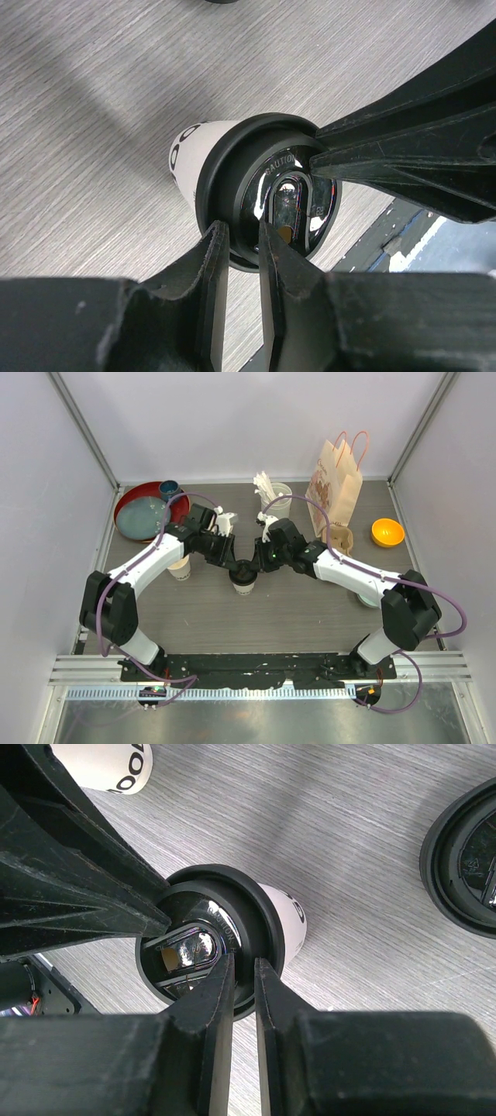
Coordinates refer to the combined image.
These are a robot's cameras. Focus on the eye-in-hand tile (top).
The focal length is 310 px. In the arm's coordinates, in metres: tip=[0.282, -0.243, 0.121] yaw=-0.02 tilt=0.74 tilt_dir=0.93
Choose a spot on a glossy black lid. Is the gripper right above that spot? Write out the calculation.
Glossy black lid: at (232, 166)
Going straight down, the gripper lands at: (242, 224)
Error right in the picture: about -0.004 m
Error up in the picture: about 0.029 m
Picture right, in the arm's axes = (cos(yaw), sin(yaw)) = (cos(-0.02), sin(-0.02)) = (1.000, -0.020)
Picture up, in the arm's axes = (-sin(yaw), cos(yaw)) = (0.020, 1.000)
Move = error right * picture right + error up * picture up = -0.004 * (1.000, -0.020) + 0.029 * (0.020, 1.000) = (-0.003, 0.029) m
Goal = tip + move = (0.282, -0.243) + (-0.003, 0.029) = (0.279, -0.214) m
Length of the move = sqrt((-0.003)^2 + 0.029^2) = 0.029 m
Lined up (within 0.02 m)? 0.029 >= 0.02, so no
